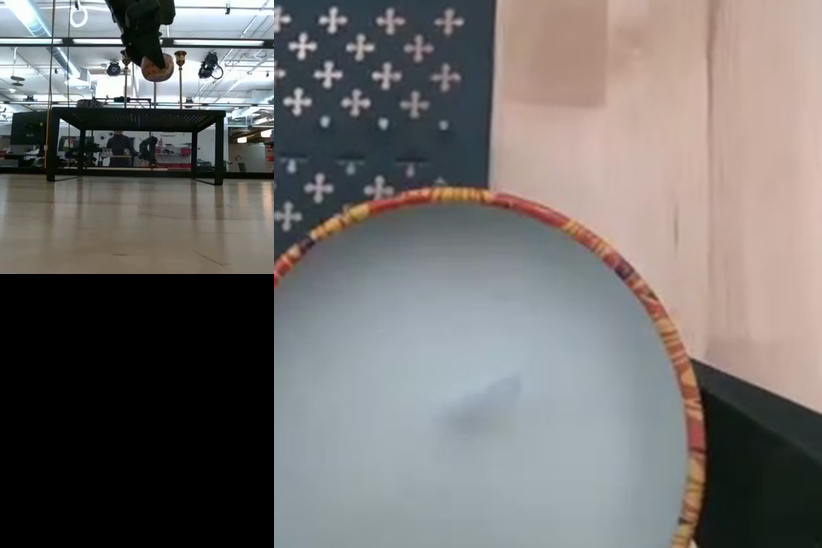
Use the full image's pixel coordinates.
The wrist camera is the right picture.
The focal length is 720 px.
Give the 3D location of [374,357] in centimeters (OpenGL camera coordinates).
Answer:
(-2.1, -1.0, -8.3)

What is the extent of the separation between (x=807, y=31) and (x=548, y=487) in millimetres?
330

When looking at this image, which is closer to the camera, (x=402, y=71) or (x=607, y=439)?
(x=607, y=439)

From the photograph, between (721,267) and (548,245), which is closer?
(548,245)

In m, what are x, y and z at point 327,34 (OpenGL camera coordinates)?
(-0.060, 0.066, -0.187)

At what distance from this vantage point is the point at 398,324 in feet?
0.28

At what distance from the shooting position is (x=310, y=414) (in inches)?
3.19

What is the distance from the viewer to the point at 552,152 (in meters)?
0.34

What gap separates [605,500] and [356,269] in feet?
0.13

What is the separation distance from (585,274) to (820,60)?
314mm

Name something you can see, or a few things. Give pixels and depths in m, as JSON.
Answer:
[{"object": "round candle tin", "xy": [453, 419], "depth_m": 0.084}]

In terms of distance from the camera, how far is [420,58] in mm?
190

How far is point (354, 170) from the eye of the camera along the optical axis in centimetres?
18.3

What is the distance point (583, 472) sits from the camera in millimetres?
85

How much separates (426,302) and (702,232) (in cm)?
26.8

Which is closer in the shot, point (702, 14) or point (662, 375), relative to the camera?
point (662, 375)

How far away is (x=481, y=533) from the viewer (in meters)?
0.08

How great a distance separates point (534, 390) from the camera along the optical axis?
85mm
